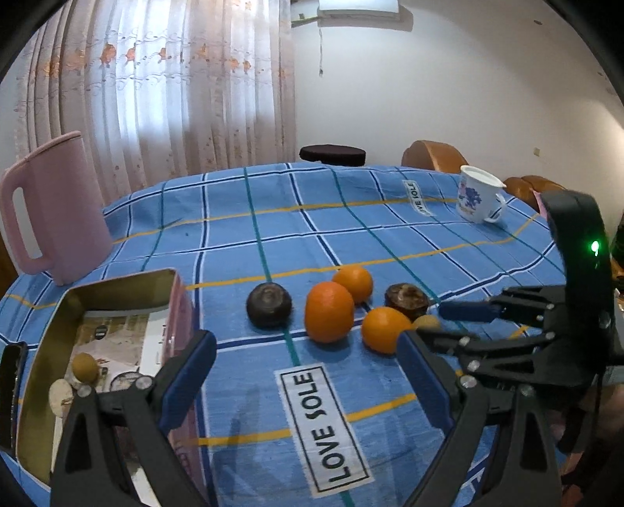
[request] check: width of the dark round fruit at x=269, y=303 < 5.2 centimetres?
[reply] Yes
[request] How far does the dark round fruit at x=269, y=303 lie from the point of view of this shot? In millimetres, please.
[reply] 191
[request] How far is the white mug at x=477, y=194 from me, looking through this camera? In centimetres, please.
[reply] 35.1
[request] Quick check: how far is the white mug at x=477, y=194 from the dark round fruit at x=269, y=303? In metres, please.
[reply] 0.426
